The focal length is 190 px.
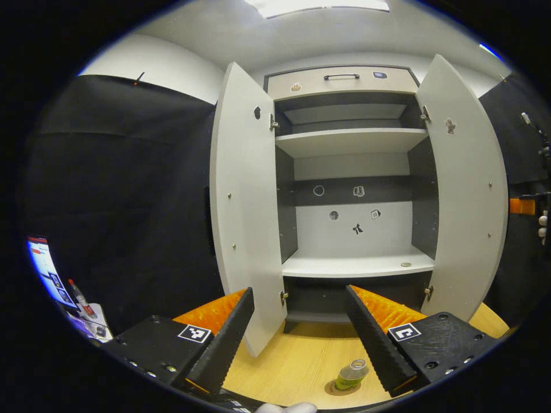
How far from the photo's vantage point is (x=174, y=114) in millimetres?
781

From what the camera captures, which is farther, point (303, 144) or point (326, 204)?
point (326, 204)

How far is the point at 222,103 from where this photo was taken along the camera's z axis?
0.874ft

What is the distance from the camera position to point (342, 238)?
68.1 centimetres

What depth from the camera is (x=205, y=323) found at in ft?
0.277

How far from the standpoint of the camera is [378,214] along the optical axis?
62.7 centimetres

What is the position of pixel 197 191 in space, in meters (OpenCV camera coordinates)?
(-0.459, -0.100, 0.999)

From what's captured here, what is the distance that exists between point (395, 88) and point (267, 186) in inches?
19.82

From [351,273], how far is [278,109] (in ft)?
1.995

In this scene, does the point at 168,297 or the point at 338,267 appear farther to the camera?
the point at 168,297

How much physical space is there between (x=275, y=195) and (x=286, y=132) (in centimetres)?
29.8

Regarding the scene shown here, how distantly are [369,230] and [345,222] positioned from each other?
4.11 inches

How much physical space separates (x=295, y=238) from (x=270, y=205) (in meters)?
0.308

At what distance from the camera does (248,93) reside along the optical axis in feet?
1.125

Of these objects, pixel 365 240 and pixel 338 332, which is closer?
pixel 338 332

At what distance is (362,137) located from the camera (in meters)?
0.460

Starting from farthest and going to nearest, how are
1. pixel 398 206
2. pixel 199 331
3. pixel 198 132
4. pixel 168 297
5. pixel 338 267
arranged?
pixel 198 132 → pixel 168 297 → pixel 398 206 → pixel 338 267 → pixel 199 331

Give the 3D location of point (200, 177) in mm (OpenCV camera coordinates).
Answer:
(-447, -193, 1013)

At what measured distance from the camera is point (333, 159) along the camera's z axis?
670 mm

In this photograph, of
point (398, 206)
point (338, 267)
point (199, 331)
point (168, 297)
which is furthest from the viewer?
point (168, 297)

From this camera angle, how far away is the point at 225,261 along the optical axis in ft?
0.896

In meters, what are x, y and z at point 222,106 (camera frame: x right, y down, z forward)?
(-0.098, -0.195, 0.267)

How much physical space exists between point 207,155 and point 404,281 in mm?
1262
